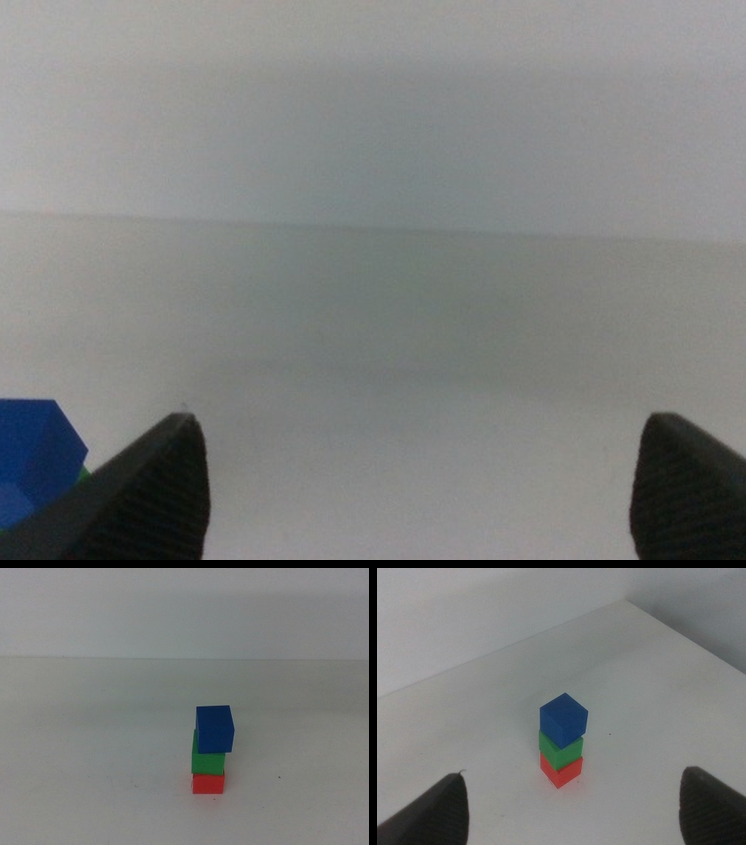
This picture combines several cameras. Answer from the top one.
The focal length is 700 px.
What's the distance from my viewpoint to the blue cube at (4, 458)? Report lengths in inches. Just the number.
13.3
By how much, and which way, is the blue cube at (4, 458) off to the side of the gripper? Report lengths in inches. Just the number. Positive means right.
-7.5
